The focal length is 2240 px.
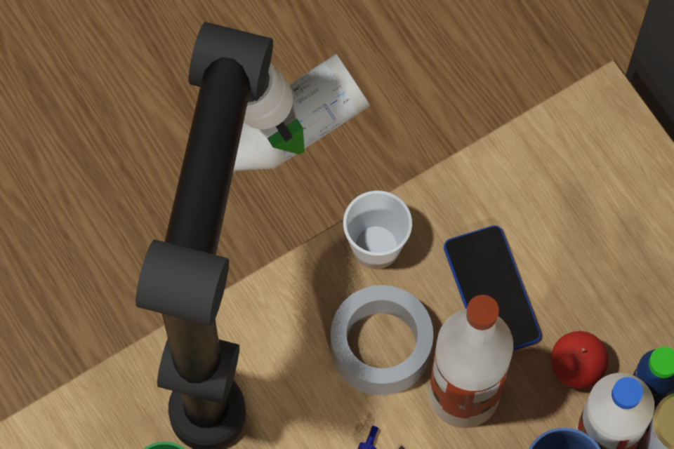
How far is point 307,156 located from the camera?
132.11 inches

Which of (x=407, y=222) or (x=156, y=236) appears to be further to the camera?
(x=156, y=236)

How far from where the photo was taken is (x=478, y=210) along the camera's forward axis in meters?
2.478

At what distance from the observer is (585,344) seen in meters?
2.369

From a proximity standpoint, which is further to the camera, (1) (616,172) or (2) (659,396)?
(1) (616,172)

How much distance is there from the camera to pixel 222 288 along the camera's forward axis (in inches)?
77.80

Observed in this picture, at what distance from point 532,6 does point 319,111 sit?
1124 millimetres

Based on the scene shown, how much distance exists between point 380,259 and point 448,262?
0.093 metres

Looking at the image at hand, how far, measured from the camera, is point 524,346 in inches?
95.40

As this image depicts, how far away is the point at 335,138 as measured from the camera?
3.366 m

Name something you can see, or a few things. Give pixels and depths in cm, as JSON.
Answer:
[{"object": "bottle", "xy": [657, 372], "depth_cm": 229.5}, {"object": "phone", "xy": [494, 278], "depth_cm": 244.3}]

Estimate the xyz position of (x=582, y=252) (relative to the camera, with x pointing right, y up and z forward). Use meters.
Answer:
(0.270, -0.031, 2.462)

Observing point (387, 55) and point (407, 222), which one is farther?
point (387, 55)

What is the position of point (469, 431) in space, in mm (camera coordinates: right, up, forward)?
(141, -221, 2394)

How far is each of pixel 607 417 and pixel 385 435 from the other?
25.7 centimetres

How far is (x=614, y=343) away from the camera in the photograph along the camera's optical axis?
7.964 ft

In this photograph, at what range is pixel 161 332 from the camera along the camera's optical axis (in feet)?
7.967

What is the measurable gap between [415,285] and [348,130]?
37.29 inches
